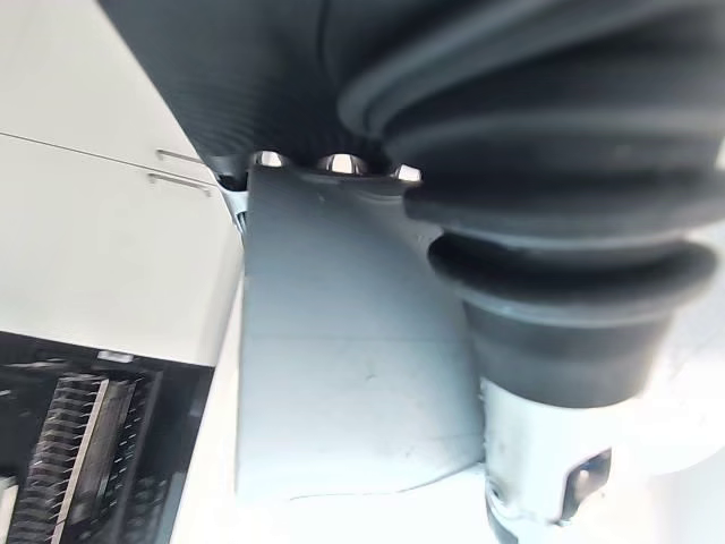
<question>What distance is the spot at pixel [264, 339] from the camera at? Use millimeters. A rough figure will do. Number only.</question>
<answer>69</answer>
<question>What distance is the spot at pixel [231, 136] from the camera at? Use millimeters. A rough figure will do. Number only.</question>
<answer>82</answer>
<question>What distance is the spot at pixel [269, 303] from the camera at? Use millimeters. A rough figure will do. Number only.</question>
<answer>71</answer>
